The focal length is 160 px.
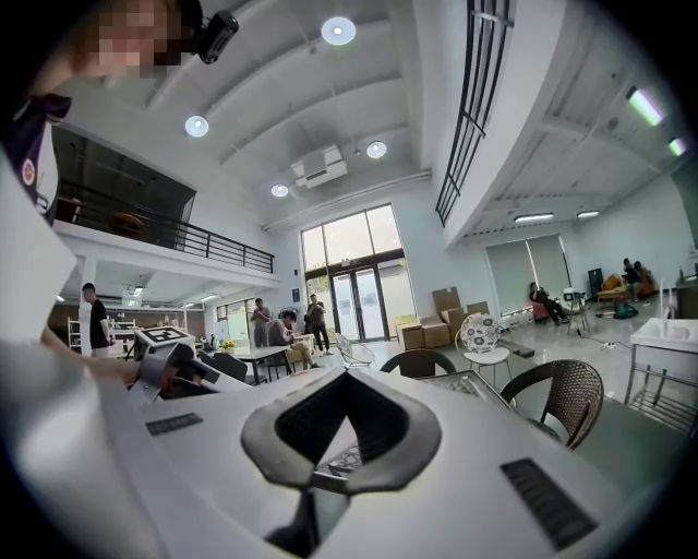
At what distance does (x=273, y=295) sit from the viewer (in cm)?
531.6

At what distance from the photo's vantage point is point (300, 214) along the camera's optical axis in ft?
16.426

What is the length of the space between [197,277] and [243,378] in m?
3.823

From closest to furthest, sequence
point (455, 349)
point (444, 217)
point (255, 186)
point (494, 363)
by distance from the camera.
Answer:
point (494, 363) → point (455, 349) → point (444, 217) → point (255, 186)

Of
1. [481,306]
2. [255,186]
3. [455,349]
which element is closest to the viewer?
[455,349]

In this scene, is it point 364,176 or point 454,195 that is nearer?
point 454,195

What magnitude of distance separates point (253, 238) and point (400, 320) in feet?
16.823

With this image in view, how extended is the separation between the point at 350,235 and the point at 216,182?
433.5 cm

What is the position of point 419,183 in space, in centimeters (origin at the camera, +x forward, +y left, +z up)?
(428.9, -214.0, 309.6)

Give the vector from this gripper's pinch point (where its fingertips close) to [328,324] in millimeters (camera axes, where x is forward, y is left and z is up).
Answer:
(4745, 581, -1096)

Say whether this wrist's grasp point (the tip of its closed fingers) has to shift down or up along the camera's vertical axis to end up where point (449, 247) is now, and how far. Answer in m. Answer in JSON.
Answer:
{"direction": "up", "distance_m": 1.053}

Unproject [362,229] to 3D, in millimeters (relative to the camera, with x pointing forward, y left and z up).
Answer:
(4925, -438, 1750)

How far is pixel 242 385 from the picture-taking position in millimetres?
141

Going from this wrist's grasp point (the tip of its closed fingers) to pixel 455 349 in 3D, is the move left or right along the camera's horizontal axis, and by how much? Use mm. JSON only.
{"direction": "right", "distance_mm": 1927}

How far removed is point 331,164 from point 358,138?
1.011 meters

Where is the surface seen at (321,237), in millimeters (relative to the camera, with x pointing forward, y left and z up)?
(5301, 904, 1625)

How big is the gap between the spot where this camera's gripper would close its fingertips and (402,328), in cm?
342.8

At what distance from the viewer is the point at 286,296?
203.24 inches

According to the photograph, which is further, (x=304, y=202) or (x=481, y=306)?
(x=304, y=202)

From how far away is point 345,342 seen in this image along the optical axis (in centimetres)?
196.9

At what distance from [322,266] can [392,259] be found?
2.151 metres

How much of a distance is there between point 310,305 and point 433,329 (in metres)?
2.933

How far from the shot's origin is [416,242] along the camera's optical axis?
417.7 centimetres

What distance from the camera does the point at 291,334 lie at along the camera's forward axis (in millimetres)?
2405

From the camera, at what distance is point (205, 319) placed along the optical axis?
6045 mm

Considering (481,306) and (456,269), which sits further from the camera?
(456,269)

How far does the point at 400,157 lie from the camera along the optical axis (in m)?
4.156
